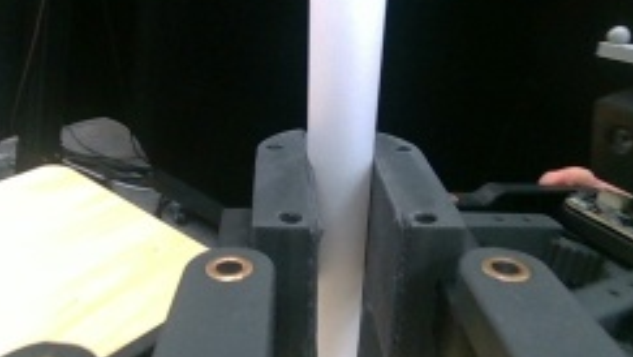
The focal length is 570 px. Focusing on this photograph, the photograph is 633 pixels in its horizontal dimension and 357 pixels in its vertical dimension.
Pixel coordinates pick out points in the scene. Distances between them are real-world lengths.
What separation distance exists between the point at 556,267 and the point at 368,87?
124mm

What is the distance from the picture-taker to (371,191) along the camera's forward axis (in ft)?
0.36

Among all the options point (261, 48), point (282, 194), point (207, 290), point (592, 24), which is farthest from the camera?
point (261, 48)

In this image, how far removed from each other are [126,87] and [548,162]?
109.4 cm

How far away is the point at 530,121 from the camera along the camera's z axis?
1040mm

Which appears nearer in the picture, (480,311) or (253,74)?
(480,311)

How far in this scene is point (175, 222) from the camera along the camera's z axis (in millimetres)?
1562

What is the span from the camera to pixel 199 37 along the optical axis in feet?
4.43

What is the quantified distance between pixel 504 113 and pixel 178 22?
2.616 feet

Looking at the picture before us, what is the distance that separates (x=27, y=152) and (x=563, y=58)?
1.31m

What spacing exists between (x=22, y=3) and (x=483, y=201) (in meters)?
1.41

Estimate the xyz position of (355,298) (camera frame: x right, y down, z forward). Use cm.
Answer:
(0.8, 2.5, 11.9)

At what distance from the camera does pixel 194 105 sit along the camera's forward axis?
56.12 inches

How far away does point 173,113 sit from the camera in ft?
4.83

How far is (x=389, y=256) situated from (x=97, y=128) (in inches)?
68.18

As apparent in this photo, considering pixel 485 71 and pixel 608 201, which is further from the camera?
pixel 485 71

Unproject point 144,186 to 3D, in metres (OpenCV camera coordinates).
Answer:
(-0.505, 0.022, 1.628)

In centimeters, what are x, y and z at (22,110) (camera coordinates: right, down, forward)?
(-77.1, -17.7, 141.8)

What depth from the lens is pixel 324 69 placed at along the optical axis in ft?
0.31

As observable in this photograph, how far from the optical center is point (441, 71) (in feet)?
3.56

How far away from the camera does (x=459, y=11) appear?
1.03 m

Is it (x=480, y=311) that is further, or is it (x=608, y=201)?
(x=608, y=201)

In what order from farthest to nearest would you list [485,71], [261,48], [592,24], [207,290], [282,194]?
[261,48]
[485,71]
[592,24]
[282,194]
[207,290]
